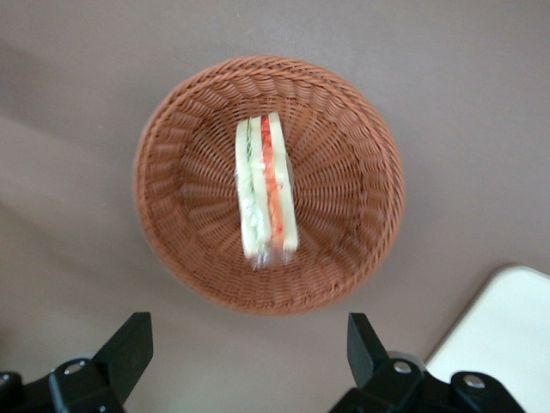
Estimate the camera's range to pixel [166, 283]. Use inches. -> Around 18.6 in.
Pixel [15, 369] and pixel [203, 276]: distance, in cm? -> That's roughly 40.5 cm.
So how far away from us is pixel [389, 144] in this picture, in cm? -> 32.8 cm, roughly.
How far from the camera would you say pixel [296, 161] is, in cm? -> Estimated at 38.3 cm.
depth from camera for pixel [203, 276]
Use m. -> Maybe 0.414 m.
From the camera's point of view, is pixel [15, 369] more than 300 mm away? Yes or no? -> yes
